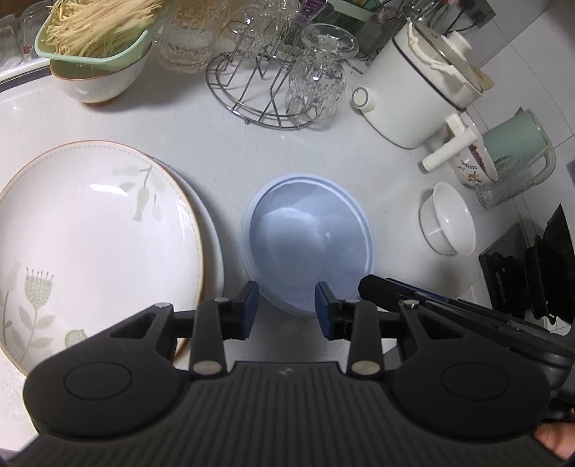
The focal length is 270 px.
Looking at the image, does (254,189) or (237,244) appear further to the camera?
(254,189)

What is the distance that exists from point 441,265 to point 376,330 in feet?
1.159

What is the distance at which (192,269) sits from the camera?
0.175 m

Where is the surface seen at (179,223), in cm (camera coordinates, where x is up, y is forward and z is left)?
(0.1, 18.2, 7.7)

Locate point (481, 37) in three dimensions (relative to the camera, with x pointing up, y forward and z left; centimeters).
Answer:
(60.9, 53.0, -62.7)

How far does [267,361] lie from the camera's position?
21.2 centimetres

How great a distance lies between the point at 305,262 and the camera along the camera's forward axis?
25.2 centimetres

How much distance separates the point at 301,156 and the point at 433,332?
270 mm

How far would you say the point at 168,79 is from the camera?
0.923ft

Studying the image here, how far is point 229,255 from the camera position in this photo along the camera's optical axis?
0.775 ft

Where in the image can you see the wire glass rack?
(266, 93)

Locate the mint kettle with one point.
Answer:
(518, 151)

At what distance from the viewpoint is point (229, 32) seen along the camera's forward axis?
28.0cm

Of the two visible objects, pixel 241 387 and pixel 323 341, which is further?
pixel 323 341

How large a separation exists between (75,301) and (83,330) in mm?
24

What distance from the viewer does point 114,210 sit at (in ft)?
0.622

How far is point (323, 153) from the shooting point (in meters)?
0.339

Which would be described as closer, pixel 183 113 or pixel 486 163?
pixel 183 113

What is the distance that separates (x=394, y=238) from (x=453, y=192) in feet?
0.504

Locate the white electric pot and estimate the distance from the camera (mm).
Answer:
(413,104), 345 mm

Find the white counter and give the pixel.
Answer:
[215, 143]
